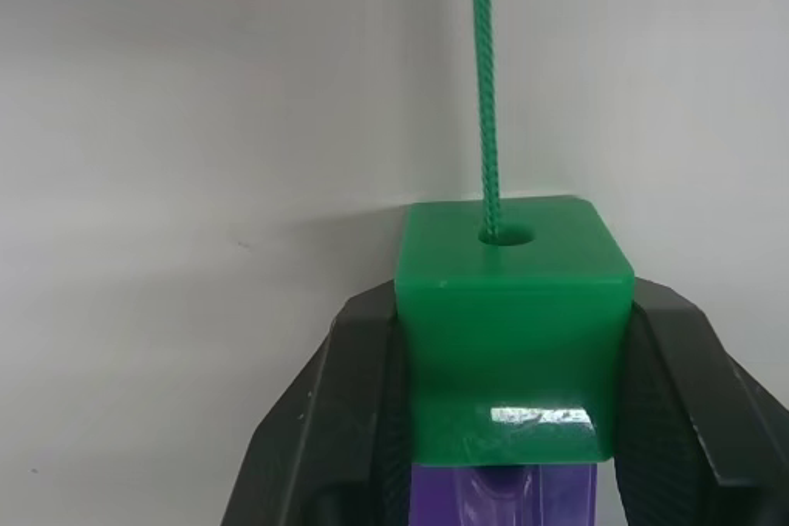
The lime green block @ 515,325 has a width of 2.8 cm.
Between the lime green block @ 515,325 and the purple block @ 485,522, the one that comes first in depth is the lime green block.
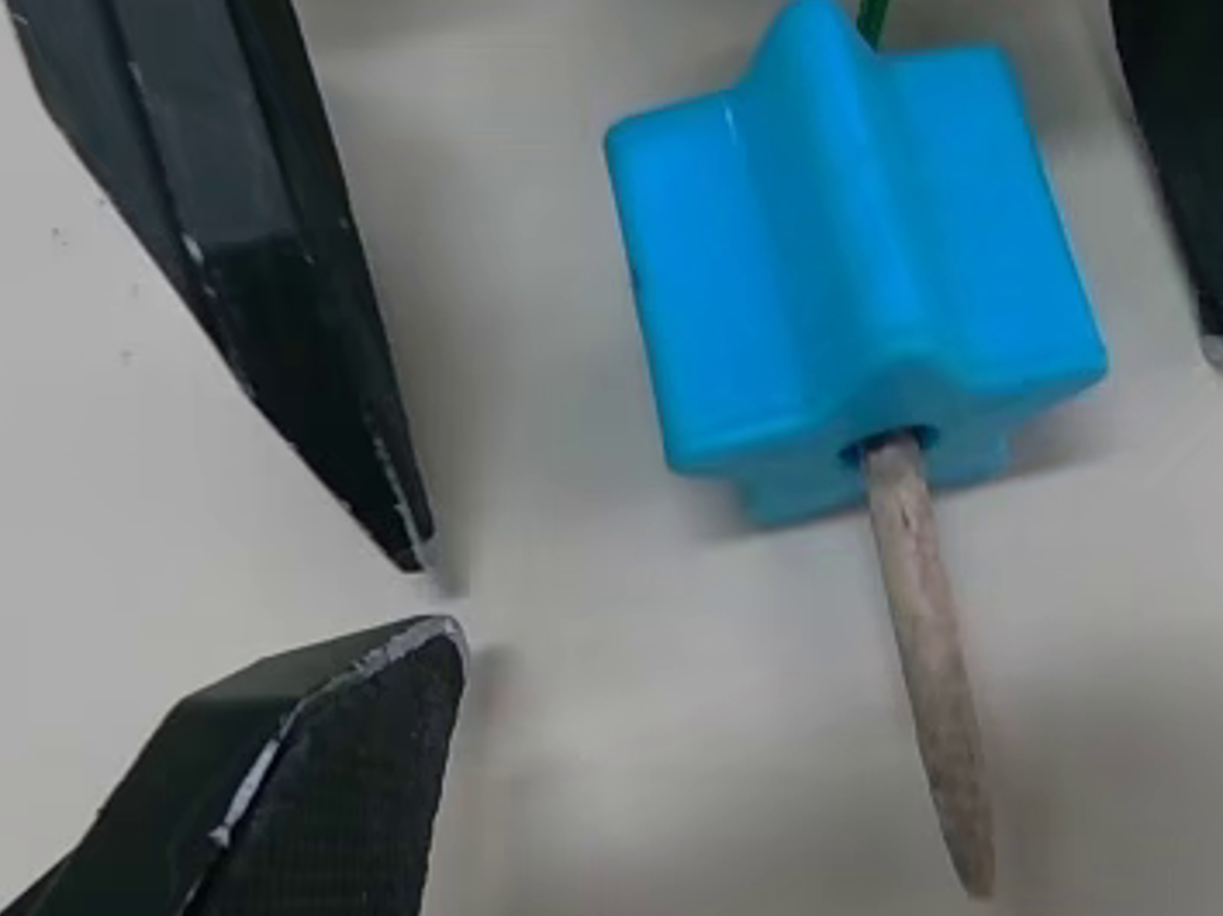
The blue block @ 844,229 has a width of 3.2 cm.
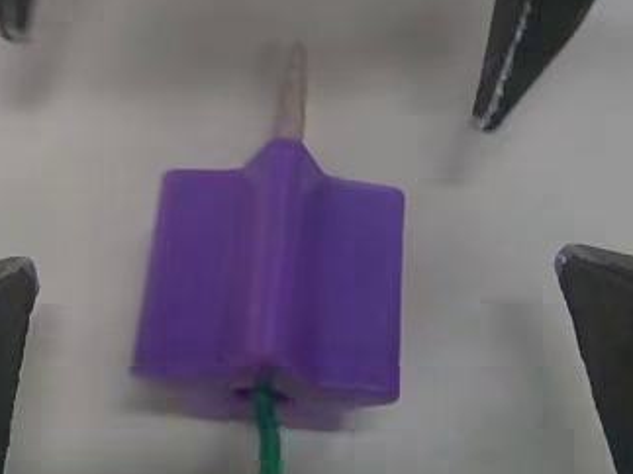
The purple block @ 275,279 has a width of 3.1 cm.
